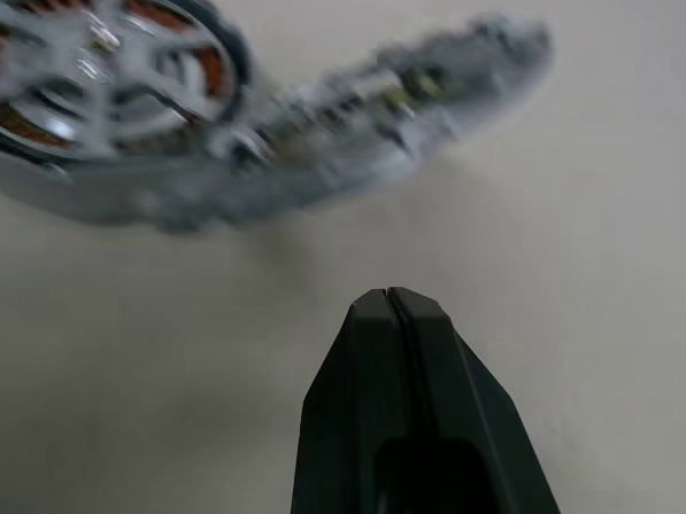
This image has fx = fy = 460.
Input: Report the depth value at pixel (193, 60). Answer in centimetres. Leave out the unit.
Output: 16.6
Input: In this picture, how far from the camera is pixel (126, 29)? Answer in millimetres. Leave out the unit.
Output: 162
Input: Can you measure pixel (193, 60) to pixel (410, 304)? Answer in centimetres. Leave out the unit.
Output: 13.6
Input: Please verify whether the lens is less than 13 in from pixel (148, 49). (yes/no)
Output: Yes
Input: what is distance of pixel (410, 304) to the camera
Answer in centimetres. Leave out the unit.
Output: 8.1
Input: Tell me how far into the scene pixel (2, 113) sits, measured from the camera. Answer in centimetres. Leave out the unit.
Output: 14.2
